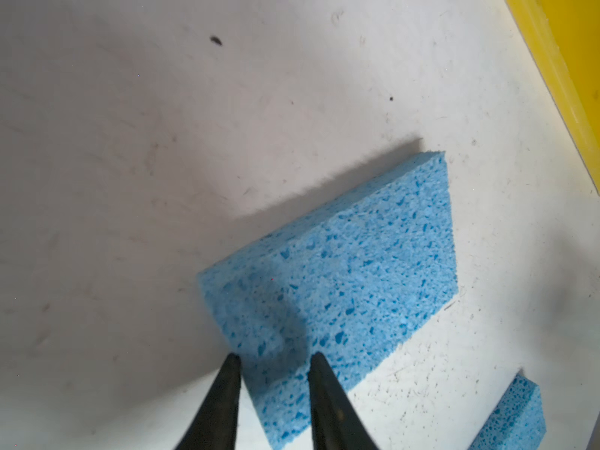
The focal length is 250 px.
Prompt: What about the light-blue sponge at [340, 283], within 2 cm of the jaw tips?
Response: no

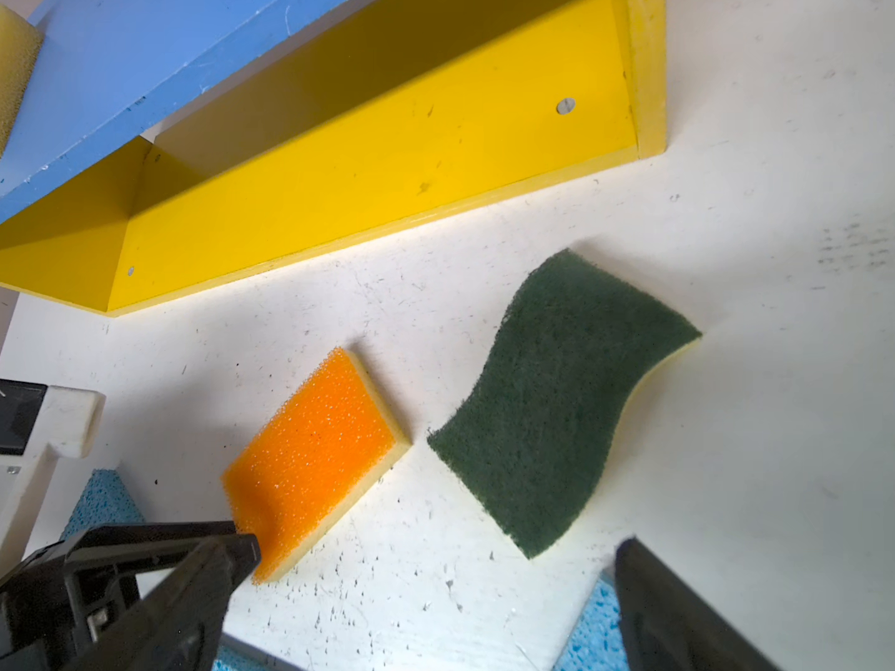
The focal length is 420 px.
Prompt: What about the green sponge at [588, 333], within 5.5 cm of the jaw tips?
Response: no

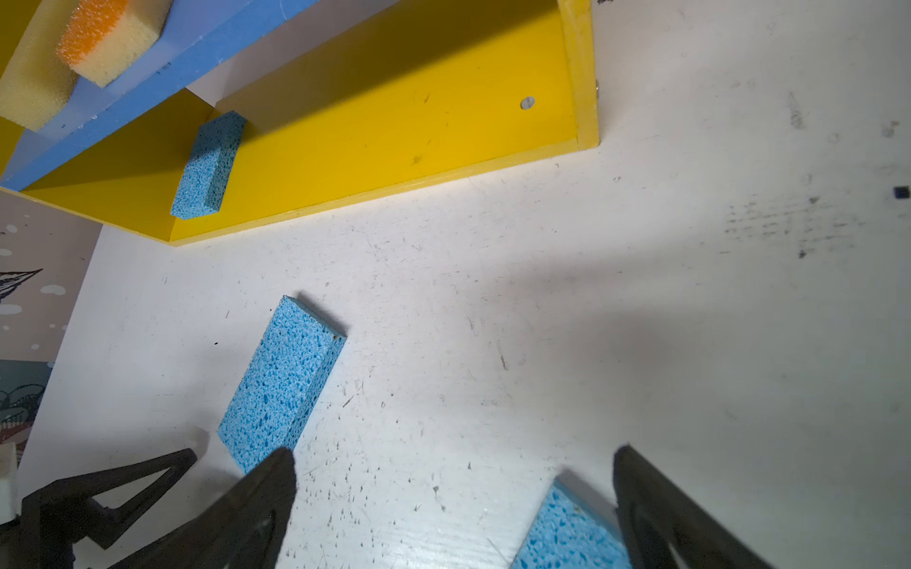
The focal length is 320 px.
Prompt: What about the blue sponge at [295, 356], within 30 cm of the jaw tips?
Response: yes

